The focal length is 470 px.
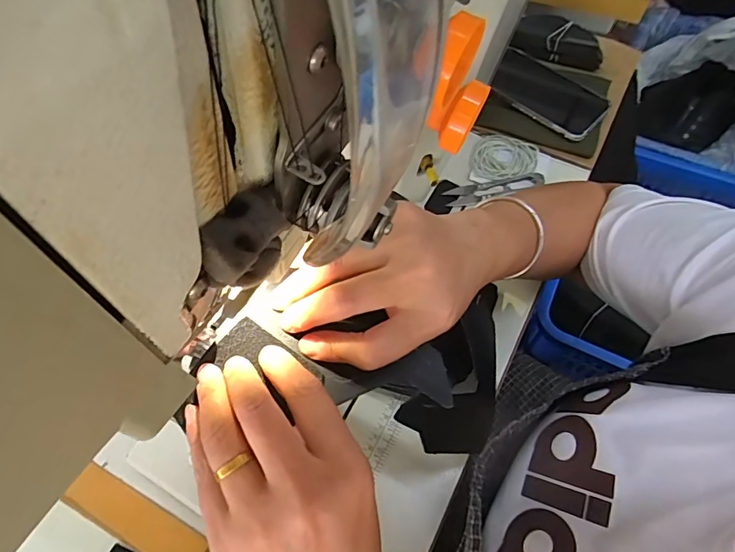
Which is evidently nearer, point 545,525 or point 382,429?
point 545,525

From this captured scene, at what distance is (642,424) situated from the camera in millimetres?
275

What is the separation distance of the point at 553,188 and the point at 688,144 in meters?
0.718

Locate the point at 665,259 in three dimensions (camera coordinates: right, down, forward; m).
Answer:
(0.214, -0.012, 0.339)

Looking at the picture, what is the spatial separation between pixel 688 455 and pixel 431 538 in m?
0.211

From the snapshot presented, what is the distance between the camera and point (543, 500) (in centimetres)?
30.3

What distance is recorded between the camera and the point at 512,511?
1.021ft

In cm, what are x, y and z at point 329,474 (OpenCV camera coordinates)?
(-1.6, 8.5, 20.2)

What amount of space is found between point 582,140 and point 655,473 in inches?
16.40

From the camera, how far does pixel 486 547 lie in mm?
302

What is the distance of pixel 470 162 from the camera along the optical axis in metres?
0.558

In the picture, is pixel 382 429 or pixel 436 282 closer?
pixel 436 282

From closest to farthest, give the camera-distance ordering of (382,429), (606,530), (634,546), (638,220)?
(634,546) → (606,530) → (638,220) → (382,429)

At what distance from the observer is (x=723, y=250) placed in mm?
298

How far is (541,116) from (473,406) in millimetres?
385

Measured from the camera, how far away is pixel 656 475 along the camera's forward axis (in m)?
0.257

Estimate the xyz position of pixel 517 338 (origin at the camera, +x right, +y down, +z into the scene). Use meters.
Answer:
(0.148, 0.062, 0.466)

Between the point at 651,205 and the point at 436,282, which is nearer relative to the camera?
the point at 436,282

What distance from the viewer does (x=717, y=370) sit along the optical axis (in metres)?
0.278

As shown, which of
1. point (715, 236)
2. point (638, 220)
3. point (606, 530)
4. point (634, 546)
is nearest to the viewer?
point (634, 546)

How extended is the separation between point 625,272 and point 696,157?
60.3cm

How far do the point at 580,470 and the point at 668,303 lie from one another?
13.2 cm

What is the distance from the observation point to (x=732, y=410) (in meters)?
0.243
